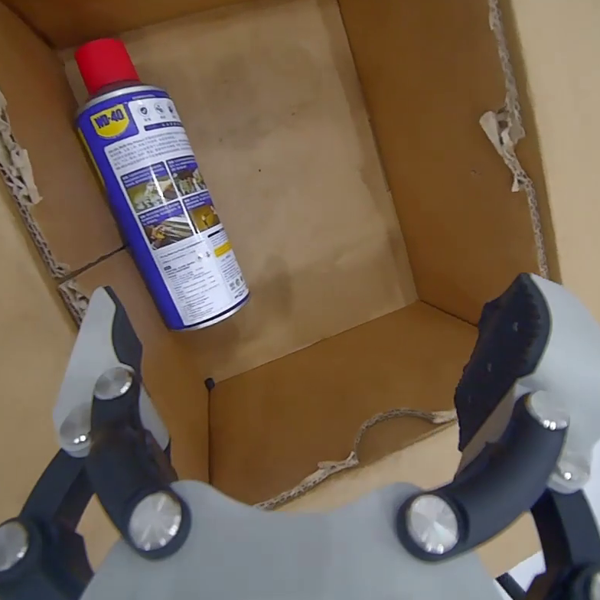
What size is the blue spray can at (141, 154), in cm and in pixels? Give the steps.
Physical size ≈ 19.3 cm
Opposite edges: (94, 41), (213, 325)
Size in the image = √((213 - 94)² + (325 - 41)²) = 308 px
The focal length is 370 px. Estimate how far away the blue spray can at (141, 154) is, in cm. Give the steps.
Depth = focal length × physical size / size in the image = 370 × 19.3 / 308 = 23.2 cm
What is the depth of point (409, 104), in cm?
25.8
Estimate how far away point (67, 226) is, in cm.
16.9
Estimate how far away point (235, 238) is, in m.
0.307
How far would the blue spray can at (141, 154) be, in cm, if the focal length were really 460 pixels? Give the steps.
Depth = focal length × physical size / size in the image = 460 × 19.3 / 308 = 28.8 cm
